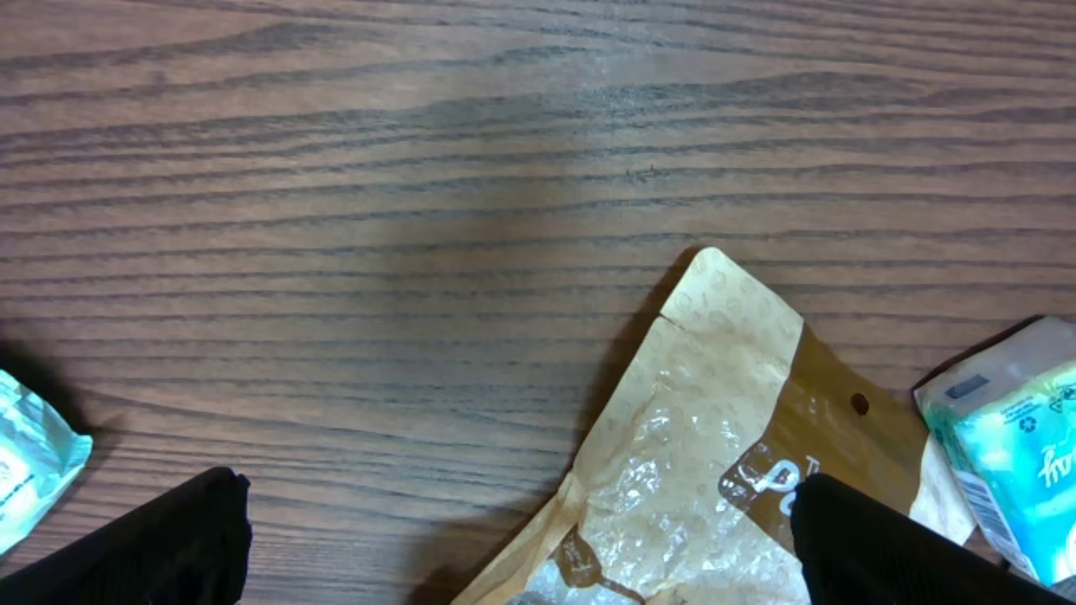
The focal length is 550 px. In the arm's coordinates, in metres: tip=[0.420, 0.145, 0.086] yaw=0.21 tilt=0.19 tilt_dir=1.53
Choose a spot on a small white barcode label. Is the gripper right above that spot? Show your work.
Small white barcode label: at (977, 489)
Going straight down, the gripper lands at: (521, 339)
Error right in the image ≈ 0.152 m
Error up in the image ≈ -0.047 m
Image right, in the arm's axes = (cos(yaw), sin(yaw)) = (cos(0.21), sin(0.21)) = (0.978, 0.208)
Image up, in the arm's axes = (-sin(yaw), cos(yaw)) = (-0.208, 0.978)
Move = error right * image right + error up * image up = 0.152 * (0.978, 0.208) + (-0.047) * (-0.208, 0.978) = (0.158, -0.014) m
Goal = tip + move = (0.420, 0.145) + (0.158, -0.014) = (0.578, 0.131) m
Length of the move = sqrt(0.158^2 + (-0.014)^2) = 0.159 m
Lined up (within 0.02 m)? 0.159 >= 0.02, so no
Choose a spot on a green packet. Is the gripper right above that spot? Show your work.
Green packet: at (42, 447)
Going straight down, the gripper lands at: (521, 339)
Error right in the image ≈ -0.155 m
Error up in the image ≈ -0.032 m
Image right, in the arm's axes = (cos(yaw), sin(yaw)) = (cos(0.21), sin(0.21)) = (0.978, 0.208)
Image up, in the arm's axes = (-sin(yaw), cos(yaw)) = (-0.208, 0.978)
Move = error right * image right + error up * image up = -0.155 * (0.978, 0.208) + (-0.032) * (-0.208, 0.978) = (-0.145, -0.064) m
Goal = tip + move = (0.420, 0.145) + (-0.145, -0.064) = (0.275, 0.081) m
Length of the move = sqrt((-0.145)^2 + (-0.064)^2) = 0.158 m
Lined up (within 0.02 m)? 0.158 >= 0.02, so no
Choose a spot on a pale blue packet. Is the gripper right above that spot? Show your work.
Pale blue packet: at (999, 402)
Going straight down, the gripper lands at: (521, 339)
Error right in the image ≈ 0.145 m
Error up in the image ≈ -0.012 m
Image right, in the arm's axes = (cos(yaw), sin(yaw)) = (cos(0.21), sin(0.21)) = (0.978, 0.208)
Image up, in the arm's axes = (-sin(yaw), cos(yaw)) = (-0.208, 0.978)
Move = error right * image right + error up * image up = 0.145 * (0.978, 0.208) + (-0.012) * (-0.208, 0.978) = (0.144, 0.018) m
Goal = tip + move = (0.420, 0.145) + (0.144, 0.018) = (0.564, 0.163) m
Length of the move = sqrt(0.144^2 + 0.018^2) = 0.145 m
Lined up (within 0.02 m)? 0.145 >= 0.02, so no
